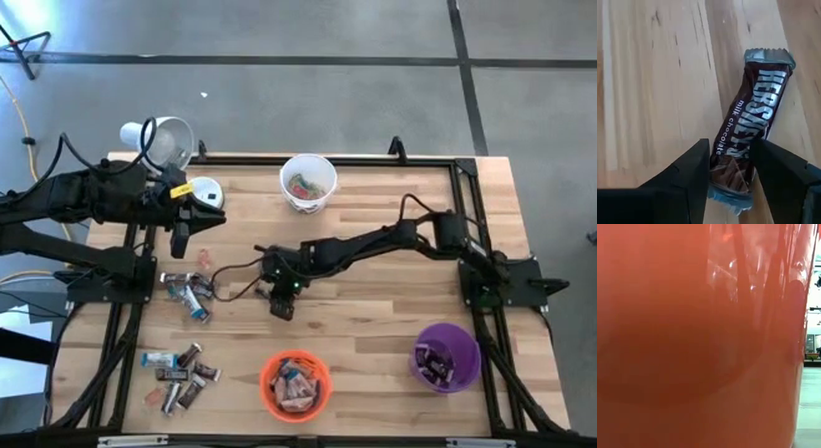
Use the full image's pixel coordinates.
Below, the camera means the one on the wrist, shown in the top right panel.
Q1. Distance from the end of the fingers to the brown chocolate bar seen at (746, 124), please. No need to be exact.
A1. 3 cm

